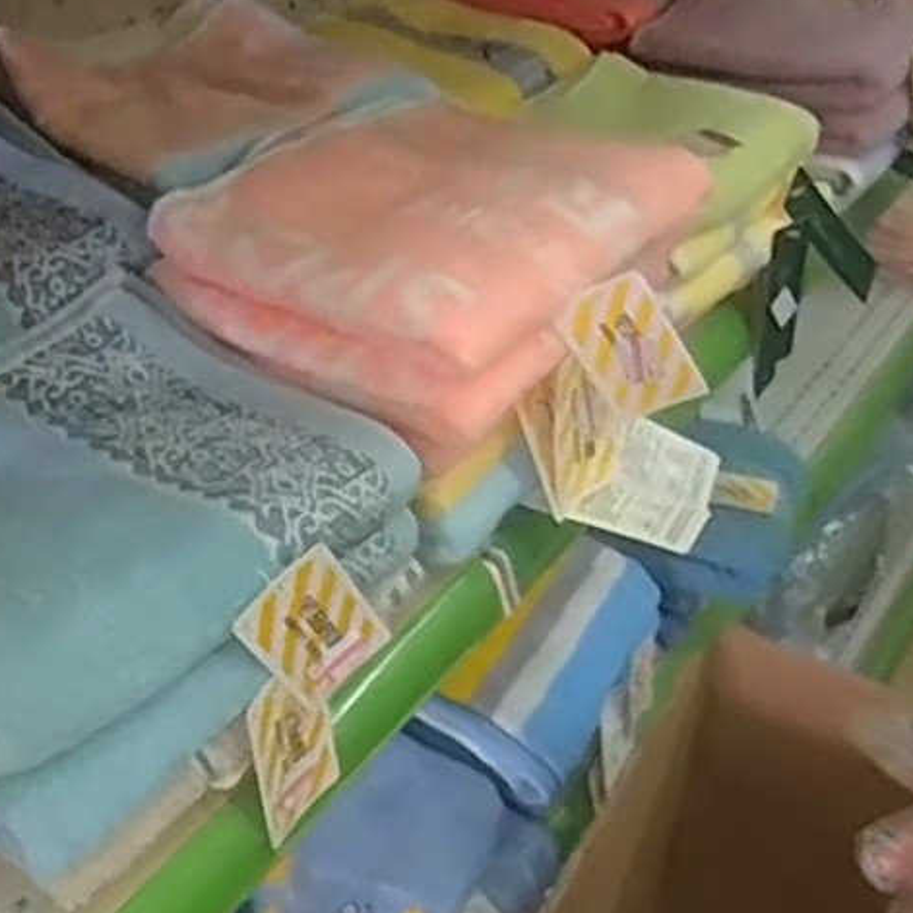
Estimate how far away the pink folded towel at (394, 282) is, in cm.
50.1
